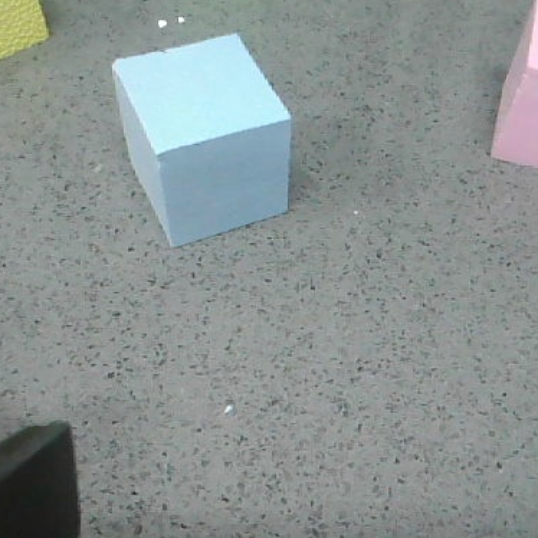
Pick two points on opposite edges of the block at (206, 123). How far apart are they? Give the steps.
Actual span ≈ 8.3 cm
Edges: (189, 45), (230, 229)
Span in the image = sqrt((230 - 189)^2 + (229 - 45)^2) = 189 px
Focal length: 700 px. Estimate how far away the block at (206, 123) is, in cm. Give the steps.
Distance = focal length * actual span / span in the image = 700 * 8.3 / 189 = 30.7 cm
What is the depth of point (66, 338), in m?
0.30
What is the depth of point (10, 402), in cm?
27.9
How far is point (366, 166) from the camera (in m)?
0.37
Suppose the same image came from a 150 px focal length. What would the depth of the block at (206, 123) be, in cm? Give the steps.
Distance = focal length * actual span / span in the image = 150 * 8.3 / 189 = 6.6 cm
